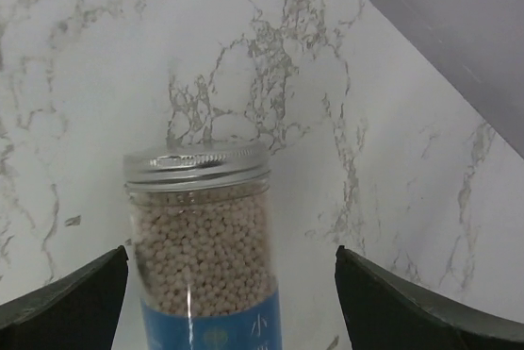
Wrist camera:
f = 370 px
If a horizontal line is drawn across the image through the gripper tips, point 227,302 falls below it.
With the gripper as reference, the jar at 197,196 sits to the left.
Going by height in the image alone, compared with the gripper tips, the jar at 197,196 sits higher.
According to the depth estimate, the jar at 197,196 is 13 centimetres from the camera.
